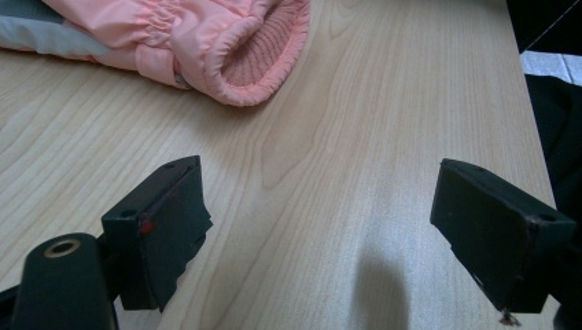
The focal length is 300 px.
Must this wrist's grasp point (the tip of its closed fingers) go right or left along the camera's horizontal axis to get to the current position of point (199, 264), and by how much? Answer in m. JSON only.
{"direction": "left", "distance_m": 0.043}

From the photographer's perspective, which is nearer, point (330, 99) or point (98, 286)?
point (98, 286)

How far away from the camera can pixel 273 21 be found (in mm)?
162

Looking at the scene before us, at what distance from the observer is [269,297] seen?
10.4cm

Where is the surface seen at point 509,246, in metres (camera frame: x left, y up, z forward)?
(-0.050, -0.018, 0.067)

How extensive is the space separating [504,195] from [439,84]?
0.429 feet

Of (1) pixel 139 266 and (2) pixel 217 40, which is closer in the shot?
(1) pixel 139 266

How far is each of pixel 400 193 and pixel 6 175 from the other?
0.557ft

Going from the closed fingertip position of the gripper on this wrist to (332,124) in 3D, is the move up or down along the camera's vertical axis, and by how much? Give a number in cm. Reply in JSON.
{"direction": "up", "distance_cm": 2.9}

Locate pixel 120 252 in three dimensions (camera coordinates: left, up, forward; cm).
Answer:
(3.7, -1.9, 6.3)

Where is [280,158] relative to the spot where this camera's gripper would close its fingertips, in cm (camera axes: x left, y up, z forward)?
(1.4, 1.1, 2.7)

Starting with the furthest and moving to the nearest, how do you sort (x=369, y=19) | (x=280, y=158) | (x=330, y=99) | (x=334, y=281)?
1. (x=369, y=19)
2. (x=330, y=99)
3. (x=280, y=158)
4. (x=334, y=281)

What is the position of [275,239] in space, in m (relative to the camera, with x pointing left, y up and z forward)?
(0.006, -0.029, 0.116)

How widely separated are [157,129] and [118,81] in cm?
4.6

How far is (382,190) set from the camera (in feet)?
0.438

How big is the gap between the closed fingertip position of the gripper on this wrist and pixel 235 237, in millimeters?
38

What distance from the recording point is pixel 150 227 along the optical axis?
0.214ft

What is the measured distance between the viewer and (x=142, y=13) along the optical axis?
14.4 cm

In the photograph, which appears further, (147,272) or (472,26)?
(472,26)

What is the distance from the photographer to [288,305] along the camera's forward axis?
0.103 metres

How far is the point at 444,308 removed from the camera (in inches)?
4.14

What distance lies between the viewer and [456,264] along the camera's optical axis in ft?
0.377

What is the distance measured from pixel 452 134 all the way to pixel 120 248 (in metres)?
0.158

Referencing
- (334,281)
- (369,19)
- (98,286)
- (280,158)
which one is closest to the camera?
(98,286)

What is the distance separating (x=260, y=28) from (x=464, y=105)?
124 mm

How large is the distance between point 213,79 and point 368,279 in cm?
10.4

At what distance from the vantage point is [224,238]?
0.379ft
